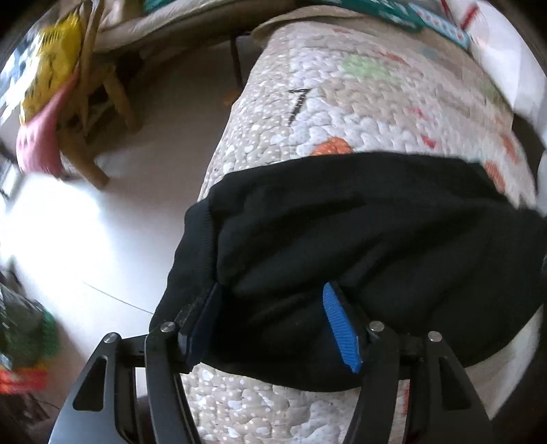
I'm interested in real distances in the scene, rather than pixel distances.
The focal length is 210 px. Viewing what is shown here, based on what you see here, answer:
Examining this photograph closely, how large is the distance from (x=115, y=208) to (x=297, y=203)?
2.023 ft

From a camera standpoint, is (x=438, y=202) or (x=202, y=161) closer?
(x=438, y=202)

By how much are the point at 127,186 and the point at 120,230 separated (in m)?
0.142

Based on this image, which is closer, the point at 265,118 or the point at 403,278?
the point at 403,278

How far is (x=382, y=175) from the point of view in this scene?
0.126 meters

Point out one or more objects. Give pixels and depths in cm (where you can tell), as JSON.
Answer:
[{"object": "ribbed band", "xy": [195, 246]}, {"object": "wooden chair", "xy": [126, 104], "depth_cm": 48.4}]

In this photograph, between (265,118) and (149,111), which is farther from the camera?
(149,111)

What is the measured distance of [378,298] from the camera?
0.103 m

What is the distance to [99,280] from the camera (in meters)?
0.430

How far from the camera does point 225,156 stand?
0.199m

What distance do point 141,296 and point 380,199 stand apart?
53.3 cm

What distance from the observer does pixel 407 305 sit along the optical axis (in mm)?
96

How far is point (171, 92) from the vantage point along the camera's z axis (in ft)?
2.187

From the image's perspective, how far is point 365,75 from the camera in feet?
0.646

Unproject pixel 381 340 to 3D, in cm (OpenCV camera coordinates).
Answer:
(4.1, 4.1, 6.3)

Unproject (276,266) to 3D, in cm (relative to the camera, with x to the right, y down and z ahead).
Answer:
(0.2, 2.0, 11.4)

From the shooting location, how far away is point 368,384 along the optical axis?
0.147ft

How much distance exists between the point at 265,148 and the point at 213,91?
0.706 meters
